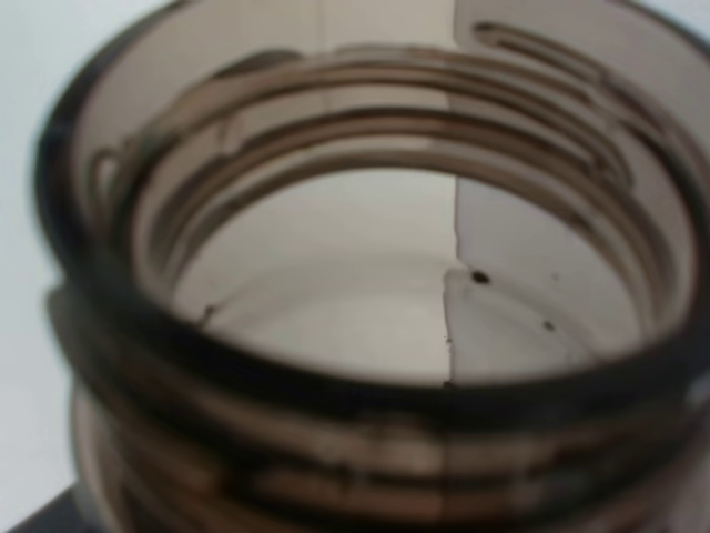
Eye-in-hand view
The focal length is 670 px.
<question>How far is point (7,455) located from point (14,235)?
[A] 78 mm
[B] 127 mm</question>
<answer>A</answer>
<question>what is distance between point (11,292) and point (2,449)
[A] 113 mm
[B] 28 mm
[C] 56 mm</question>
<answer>C</answer>
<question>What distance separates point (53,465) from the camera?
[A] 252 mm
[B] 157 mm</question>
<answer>A</answer>
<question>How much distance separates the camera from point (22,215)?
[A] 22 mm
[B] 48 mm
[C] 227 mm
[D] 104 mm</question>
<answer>C</answer>
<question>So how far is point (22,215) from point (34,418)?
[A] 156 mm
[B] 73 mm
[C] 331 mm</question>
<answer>B</answer>
